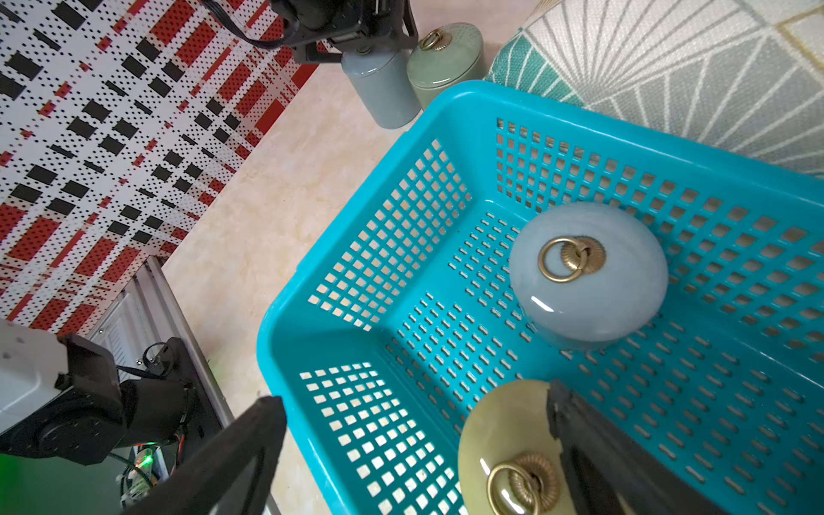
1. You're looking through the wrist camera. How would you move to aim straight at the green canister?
The move is 28 millimeters right and 118 millimeters up.
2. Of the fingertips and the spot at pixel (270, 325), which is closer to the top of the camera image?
The spot at pixel (270, 325) is closer to the top edge than the fingertips.
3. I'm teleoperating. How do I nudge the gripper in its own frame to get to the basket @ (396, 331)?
In the end effector's own frame, reaching the basket @ (396, 331) takes a move of 19 millimeters left, 105 millimeters down and 164 millimeters forward.
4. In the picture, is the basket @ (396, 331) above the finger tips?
Yes.
